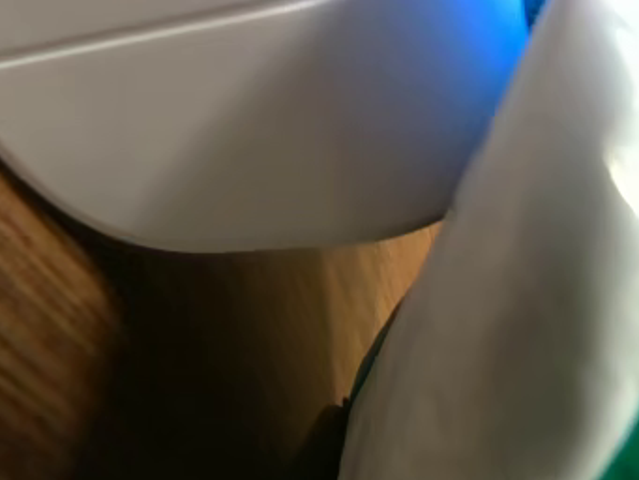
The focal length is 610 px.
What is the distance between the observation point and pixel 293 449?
0.163 metres

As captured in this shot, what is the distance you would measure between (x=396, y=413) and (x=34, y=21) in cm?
5.7

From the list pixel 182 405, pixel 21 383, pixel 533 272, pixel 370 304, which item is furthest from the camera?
pixel 370 304

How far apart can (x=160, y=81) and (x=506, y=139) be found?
0.121ft

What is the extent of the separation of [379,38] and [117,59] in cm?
2.7

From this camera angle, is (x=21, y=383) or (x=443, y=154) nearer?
(x=443, y=154)

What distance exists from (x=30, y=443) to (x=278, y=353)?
0.068 metres

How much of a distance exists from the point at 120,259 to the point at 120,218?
0.026 meters

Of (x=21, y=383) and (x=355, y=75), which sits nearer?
(x=355, y=75)

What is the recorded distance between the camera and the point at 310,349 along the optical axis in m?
0.167

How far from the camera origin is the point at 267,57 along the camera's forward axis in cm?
6.2

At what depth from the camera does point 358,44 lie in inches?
2.38

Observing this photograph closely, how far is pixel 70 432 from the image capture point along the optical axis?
98 millimetres

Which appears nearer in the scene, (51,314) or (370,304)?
(51,314)

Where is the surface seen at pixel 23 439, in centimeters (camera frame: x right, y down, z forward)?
(-4.2, 2.8, 9.1)

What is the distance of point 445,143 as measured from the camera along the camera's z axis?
0.068 m

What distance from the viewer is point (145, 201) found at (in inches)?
3.01

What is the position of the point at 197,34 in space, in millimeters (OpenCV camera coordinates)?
(-12, -21, 61)

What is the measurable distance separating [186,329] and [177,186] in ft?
0.175

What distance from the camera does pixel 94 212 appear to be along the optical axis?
80 mm

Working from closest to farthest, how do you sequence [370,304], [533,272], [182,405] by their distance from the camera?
[533,272], [182,405], [370,304]

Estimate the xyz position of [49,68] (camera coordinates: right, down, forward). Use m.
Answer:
(-0.028, -0.018, 0.066)

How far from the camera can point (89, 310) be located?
0.324ft
